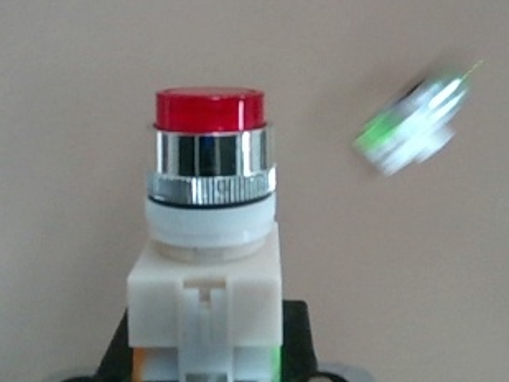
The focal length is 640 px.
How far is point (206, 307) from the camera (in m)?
0.125
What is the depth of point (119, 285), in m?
0.404
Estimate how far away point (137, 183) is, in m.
0.391
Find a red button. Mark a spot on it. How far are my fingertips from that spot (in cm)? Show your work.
Where the fingertips would meet: at (217, 338), depth ~ 16.4 cm
Red button: at (188, 111), depth ~ 12.7 cm
Forward = object depth - fingertip depth = 12.7 - 16.4 = -3.7 cm
Right of the fingertips ~ -0.3 cm
Down from the fingertips ~ -6.0 cm
Total distance = sqrt(forward**2 + right**2 + down**2) = sqrt((-3.7)**2 + (-0.3)**2 + (-6.0)**2) = 7.1 cm
